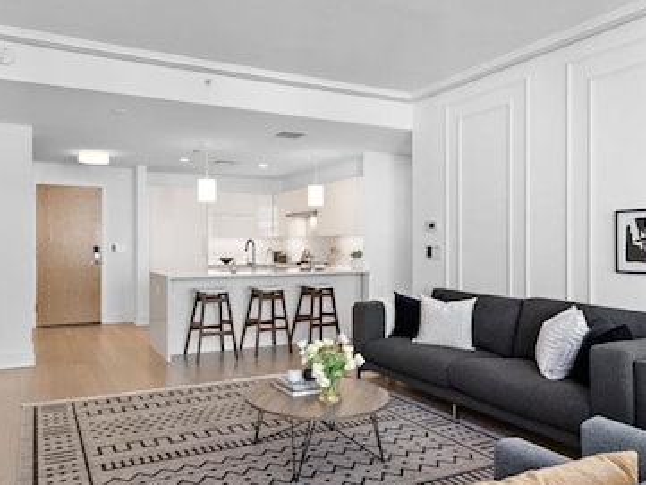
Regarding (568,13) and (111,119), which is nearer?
(568,13)

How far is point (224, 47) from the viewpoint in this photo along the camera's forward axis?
4.29m

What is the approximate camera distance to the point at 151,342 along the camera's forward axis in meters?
6.29

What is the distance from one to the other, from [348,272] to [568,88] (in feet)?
10.8

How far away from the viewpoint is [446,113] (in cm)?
559

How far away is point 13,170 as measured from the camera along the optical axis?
5136mm

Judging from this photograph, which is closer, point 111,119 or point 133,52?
point 133,52

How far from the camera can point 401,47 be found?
4.49m

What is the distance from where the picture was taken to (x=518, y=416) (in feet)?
10.9

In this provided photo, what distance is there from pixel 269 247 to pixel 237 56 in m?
5.50

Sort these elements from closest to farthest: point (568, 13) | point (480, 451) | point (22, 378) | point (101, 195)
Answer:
point (480, 451) → point (568, 13) → point (22, 378) → point (101, 195)

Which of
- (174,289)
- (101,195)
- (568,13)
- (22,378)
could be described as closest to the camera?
(568,13)

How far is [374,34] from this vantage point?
421 centimetres

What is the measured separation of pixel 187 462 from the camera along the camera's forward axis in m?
2.95

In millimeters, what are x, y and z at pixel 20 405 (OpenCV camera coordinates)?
(-2292, 1231, 3901)

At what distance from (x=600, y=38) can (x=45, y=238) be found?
731 cm

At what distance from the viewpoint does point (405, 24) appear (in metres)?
4.03

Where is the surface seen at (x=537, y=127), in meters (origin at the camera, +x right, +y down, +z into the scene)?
(1.76, -0.95, 4.68)

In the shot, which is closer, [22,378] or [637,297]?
[637,297]

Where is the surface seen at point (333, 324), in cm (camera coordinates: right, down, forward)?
(11, 103, 681)

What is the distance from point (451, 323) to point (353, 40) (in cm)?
234

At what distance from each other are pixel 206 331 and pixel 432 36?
3746 mm

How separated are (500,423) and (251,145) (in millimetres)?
4334
